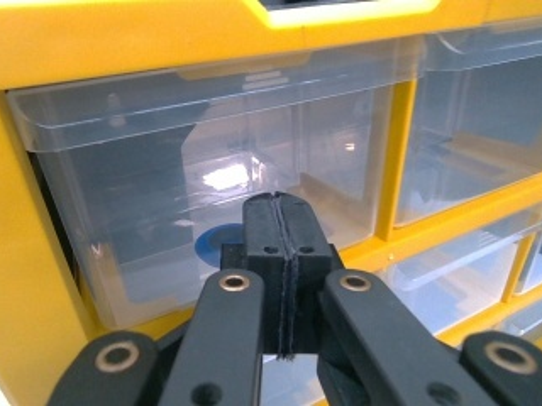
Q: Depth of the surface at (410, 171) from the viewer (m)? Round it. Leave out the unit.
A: 0.15
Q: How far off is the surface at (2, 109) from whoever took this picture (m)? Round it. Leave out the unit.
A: 0.06
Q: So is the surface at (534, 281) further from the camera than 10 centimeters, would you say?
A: Yes.
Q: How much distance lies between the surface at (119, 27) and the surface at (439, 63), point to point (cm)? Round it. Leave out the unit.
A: 10
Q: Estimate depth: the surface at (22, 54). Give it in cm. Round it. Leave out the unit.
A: 6
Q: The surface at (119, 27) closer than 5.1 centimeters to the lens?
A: No.
